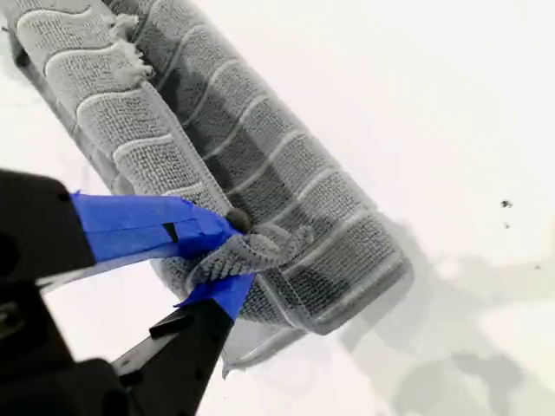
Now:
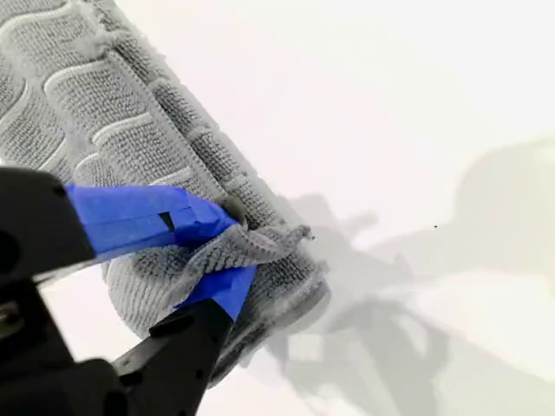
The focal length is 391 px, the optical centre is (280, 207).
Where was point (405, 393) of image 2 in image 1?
out of view
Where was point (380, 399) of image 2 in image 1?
out of view
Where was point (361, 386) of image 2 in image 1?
out of view
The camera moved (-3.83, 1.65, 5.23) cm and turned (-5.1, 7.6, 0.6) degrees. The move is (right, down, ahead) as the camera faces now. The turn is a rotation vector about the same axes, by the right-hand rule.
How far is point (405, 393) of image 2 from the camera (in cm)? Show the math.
Same point in image 1: out of view, so can't triangulate
Estimated depth: about 17.8 cm
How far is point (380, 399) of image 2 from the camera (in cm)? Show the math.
Same point in image 1: out of view, so can't triangulate
Estimated depth: about 18.4 cm
